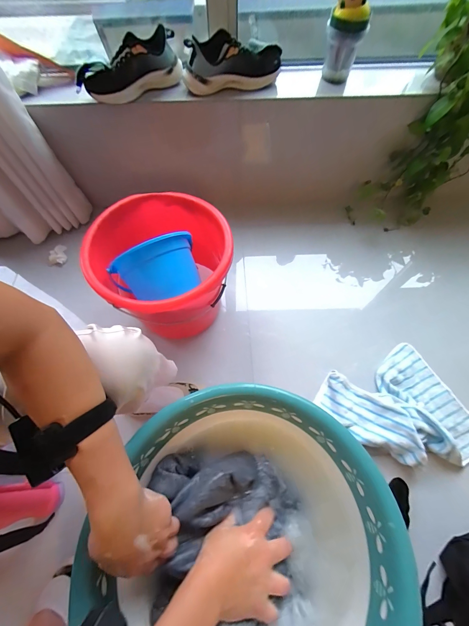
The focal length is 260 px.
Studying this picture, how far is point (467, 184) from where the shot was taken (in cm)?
110.9

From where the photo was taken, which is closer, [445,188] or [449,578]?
[449,578]

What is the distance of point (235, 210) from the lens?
45.57 inches

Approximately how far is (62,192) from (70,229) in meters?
0.131

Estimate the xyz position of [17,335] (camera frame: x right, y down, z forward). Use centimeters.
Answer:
(-18.5, 1.9, 22.5)

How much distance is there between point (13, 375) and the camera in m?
0.238

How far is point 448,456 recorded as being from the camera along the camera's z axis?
64.7 centimetres

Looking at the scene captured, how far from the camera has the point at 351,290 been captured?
63.54 inches

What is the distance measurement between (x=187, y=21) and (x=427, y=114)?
0.947 metres

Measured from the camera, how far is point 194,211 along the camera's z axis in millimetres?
688

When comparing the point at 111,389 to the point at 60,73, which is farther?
the point at 60,73

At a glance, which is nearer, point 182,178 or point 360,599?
point 360,599

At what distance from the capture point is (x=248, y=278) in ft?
5.535

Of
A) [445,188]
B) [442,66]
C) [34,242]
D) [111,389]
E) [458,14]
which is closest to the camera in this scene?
[111,389]

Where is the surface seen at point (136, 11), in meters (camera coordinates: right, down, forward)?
(-0.331, -1.018, 0.892)

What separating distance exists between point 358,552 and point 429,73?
124.4cm

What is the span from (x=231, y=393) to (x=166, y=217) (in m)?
0.517

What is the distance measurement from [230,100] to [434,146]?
670 mm

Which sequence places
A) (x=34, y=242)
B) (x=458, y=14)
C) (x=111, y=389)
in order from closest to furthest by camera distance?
(x=111, y=389) < (x=458, y=14) < (x=34, y=242)

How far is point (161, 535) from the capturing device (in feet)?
0.990

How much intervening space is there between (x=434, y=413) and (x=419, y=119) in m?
0.885

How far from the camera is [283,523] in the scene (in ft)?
1.243

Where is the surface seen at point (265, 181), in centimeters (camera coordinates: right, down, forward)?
(12.8, -54.1, 108.8)
